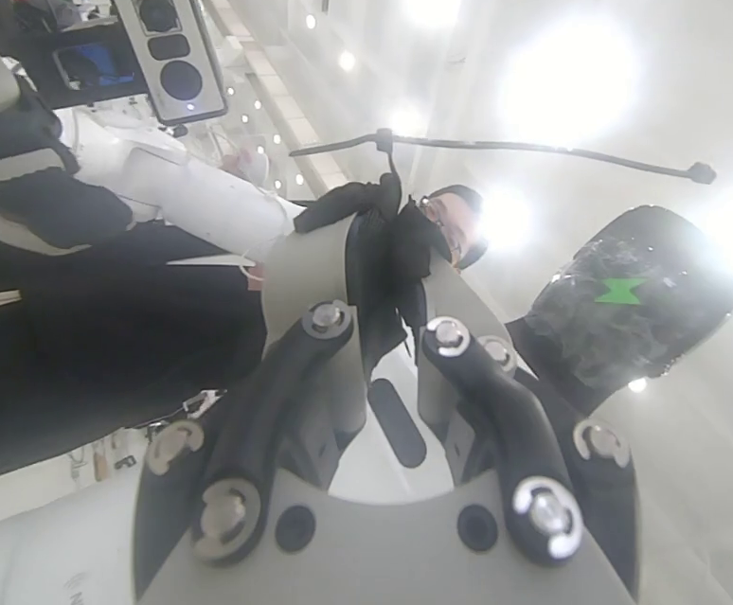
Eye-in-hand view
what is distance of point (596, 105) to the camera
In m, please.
3.199 m
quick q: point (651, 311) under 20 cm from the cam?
no
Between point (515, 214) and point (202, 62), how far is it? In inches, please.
174.7 in
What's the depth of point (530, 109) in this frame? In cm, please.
366.9 cm
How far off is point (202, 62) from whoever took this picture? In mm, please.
193 mm
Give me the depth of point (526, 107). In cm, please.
370.4 cm
